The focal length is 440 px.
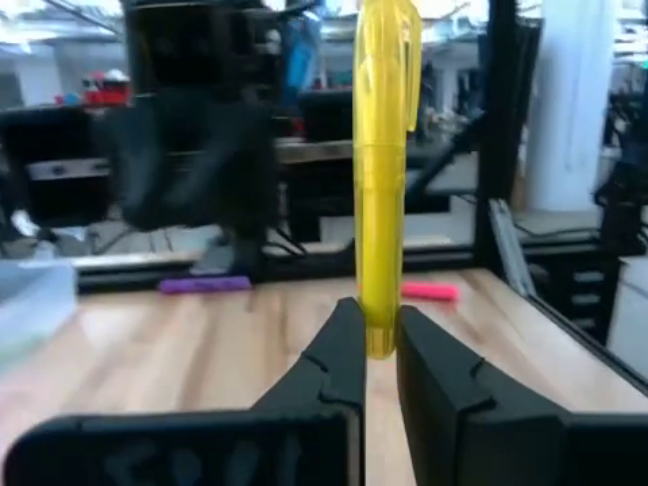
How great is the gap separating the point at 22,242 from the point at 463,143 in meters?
3.219

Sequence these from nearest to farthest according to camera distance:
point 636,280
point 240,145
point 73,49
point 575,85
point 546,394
point 240,145 < point 546,394 < point 636,280 < point 575,85 < point 73,49

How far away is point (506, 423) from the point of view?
4.7 cm

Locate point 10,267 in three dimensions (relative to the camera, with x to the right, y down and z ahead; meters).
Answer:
(-0.408, 0.033, 0.584)

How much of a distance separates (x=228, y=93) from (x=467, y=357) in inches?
8.06

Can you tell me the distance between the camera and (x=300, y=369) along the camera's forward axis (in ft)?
0.238

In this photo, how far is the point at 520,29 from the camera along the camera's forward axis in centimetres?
58.5

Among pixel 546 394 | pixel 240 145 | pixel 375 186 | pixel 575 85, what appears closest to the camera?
pixel 375 186

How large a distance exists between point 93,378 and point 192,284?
206mm

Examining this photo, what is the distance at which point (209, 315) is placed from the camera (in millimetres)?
550

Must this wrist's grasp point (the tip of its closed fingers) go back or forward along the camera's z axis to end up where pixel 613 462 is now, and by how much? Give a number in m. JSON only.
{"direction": "back", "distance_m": 0.073}

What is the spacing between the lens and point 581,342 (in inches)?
17.55

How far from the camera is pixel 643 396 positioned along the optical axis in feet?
1.177

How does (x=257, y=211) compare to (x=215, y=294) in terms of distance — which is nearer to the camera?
(x=257, y=211)

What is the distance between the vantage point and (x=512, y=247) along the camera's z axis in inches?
23.75

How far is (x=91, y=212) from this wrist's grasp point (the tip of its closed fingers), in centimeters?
19.7

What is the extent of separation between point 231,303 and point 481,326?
1.036 ft

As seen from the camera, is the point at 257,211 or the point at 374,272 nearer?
the point at 374,272

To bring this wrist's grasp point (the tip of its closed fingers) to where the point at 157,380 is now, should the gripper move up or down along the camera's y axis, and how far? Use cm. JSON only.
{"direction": "down", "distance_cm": 11.0}

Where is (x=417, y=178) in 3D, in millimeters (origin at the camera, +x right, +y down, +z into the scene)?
(137, -93, 632)

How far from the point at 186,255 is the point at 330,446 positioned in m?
0.717

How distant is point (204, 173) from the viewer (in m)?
0.193

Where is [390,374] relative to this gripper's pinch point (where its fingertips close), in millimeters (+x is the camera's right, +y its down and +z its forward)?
(48, 105, 303)

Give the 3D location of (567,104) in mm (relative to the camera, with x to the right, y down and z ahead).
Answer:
(2032, -1155, 3534)

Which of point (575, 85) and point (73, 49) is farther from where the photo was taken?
point (73, 49)

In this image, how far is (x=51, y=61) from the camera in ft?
14.096

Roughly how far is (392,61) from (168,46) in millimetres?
169
